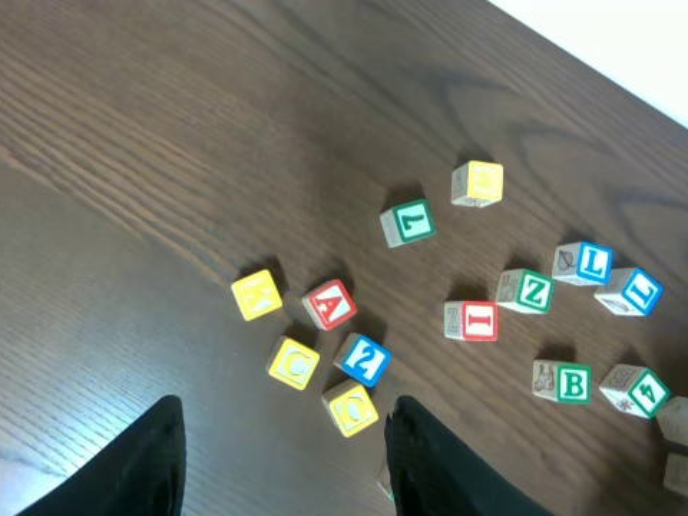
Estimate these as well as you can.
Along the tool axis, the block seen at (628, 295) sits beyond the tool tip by 10 inches.
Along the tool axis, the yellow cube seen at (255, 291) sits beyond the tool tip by 9 inches.
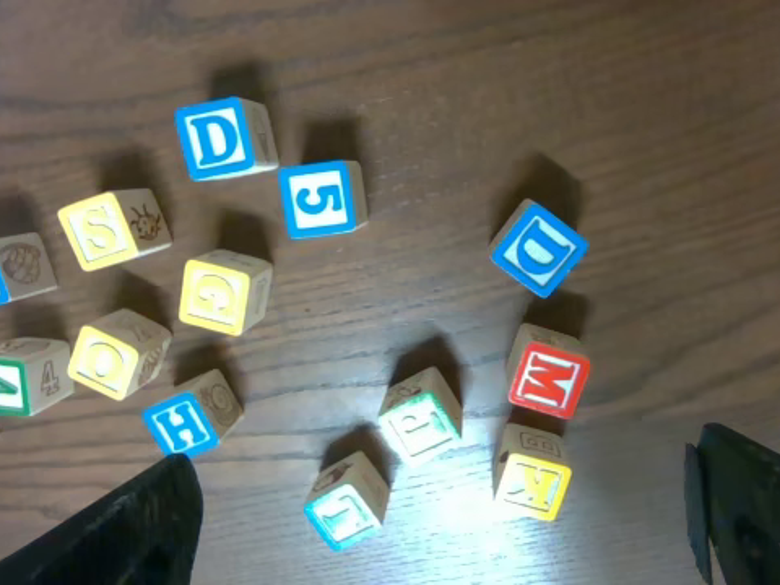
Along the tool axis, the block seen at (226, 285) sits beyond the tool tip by 6 inches.
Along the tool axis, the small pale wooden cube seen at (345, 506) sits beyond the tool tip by 5 inches.
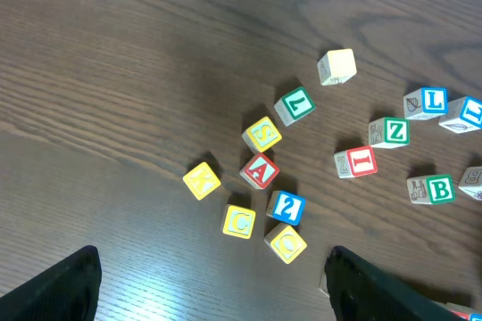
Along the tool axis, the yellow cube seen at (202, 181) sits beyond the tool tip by 8 inches.
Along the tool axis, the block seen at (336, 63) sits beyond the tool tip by 11 inches.
